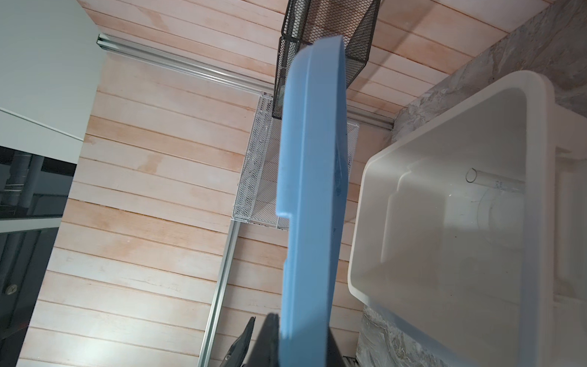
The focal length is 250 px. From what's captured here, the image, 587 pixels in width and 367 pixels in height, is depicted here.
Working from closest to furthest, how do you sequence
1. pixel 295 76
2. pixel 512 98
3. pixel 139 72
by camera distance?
pixel 295 76
pixel 512 98
pixel 139 72

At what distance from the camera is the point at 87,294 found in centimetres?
72.5

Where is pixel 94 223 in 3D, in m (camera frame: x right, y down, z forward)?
(-0.594, 0.111, 0.743)

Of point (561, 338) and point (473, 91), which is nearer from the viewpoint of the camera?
point (561, 338)

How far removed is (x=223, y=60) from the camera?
0.742 metres

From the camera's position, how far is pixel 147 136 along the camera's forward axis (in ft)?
2.538

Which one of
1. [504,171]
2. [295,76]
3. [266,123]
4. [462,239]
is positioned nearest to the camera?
[295,76]

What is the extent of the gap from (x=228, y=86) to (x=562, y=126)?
2.602ft

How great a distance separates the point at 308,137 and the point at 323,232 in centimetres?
2.8

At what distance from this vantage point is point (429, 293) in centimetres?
45.7

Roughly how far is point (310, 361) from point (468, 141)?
339 millimetres

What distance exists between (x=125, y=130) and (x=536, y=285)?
93.1 cm

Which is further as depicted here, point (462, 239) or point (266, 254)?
point (266, 254)

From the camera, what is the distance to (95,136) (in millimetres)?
755

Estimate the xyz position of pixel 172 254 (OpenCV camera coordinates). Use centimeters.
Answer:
(-37.0, 20.2, 76.0)

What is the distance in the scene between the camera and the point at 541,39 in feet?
1.226

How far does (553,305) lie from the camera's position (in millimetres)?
156

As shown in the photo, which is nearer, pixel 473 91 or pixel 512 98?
pixel 512 98

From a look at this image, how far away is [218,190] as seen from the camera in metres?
0.789

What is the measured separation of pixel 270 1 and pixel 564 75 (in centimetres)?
49.4

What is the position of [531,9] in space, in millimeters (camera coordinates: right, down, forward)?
(371, -253, 386)

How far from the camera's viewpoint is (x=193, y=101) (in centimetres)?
79.5

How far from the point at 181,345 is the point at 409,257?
0.687 metres
